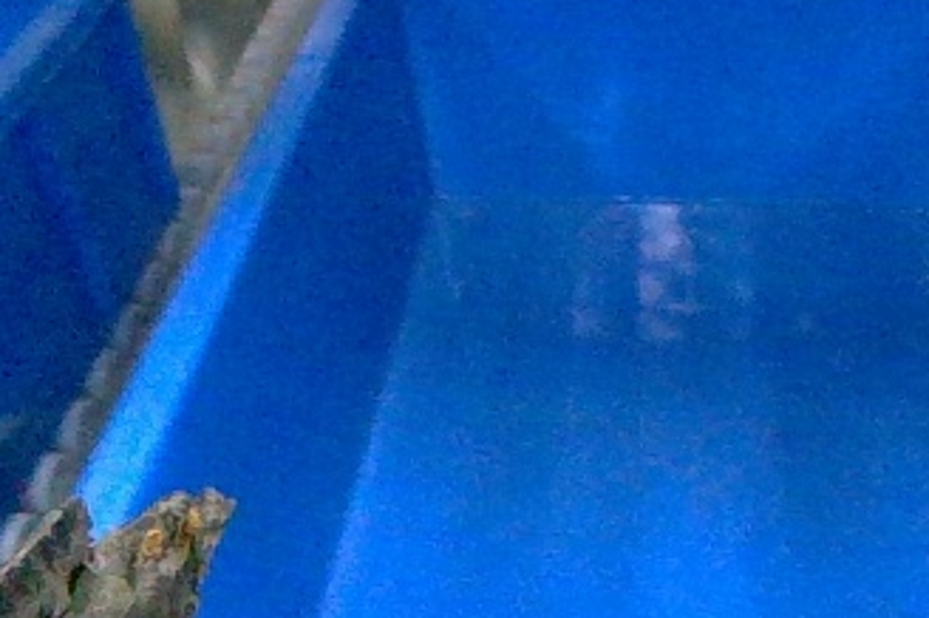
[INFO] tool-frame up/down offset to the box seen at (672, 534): 11.3 inches down
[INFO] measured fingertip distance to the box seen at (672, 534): 16.8 inches
